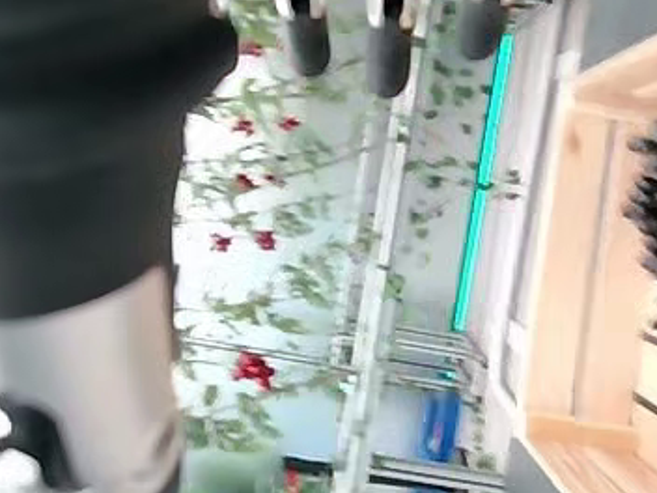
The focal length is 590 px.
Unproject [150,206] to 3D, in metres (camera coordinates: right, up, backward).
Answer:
(-0.024, 0.006, -0.079)

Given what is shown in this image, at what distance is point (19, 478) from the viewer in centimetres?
9.4

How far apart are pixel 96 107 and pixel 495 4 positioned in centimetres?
12.6

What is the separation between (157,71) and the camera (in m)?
0.067

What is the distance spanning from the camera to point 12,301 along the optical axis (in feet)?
0.258

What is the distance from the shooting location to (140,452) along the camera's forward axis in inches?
3.91

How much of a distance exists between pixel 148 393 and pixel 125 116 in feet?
0.158

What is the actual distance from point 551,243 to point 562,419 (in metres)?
0.170

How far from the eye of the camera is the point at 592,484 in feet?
1.720

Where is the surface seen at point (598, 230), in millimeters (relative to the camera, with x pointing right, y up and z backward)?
(259, 16, -579)

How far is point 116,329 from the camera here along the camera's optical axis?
0.283ft

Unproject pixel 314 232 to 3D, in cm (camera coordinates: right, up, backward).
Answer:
(-2.7, 2.8, -113.4)

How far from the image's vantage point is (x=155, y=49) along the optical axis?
65 mm

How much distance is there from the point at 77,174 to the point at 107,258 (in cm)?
1.4

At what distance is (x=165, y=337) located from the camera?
9.6cm

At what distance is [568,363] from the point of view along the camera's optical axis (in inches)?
23.25

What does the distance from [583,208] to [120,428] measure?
1.843 feet
